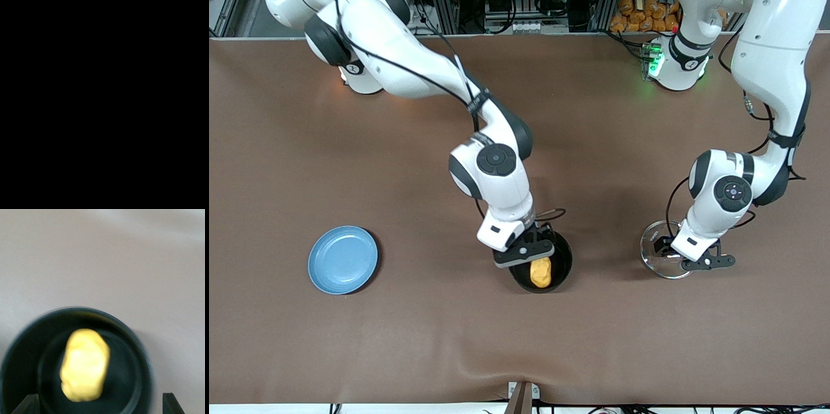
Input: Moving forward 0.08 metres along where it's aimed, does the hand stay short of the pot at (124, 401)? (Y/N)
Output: Y
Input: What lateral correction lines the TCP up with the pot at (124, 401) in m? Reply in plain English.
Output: The lateral shift required before the jaws line up with the pot at (124, 401) is 0.025 metres to the right.
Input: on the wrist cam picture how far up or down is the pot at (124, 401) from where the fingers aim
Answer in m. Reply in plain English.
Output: The gripper's vertical error to the pot at (124, 401), expressed in its own frame, is 0.064 metres down.
